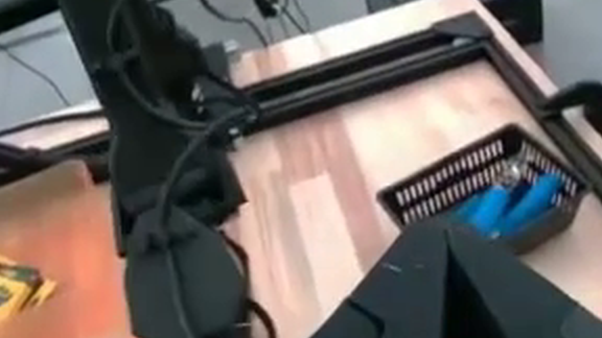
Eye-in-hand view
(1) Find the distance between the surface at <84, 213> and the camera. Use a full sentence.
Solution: The depth of the surface at <84, 213> is 29.7 in.
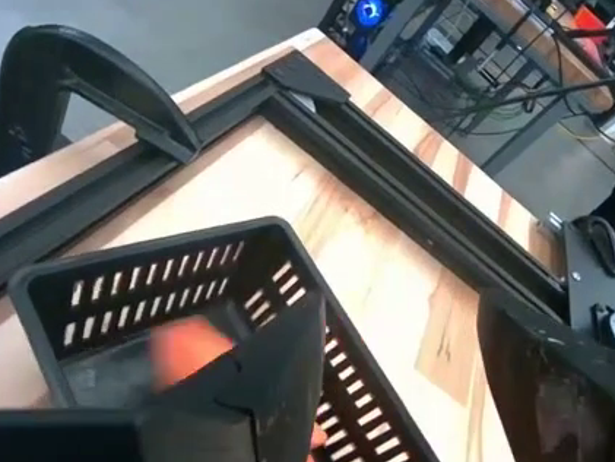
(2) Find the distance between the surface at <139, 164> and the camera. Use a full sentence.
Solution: The depth of the surface at <139, 164> is 10.0 in.
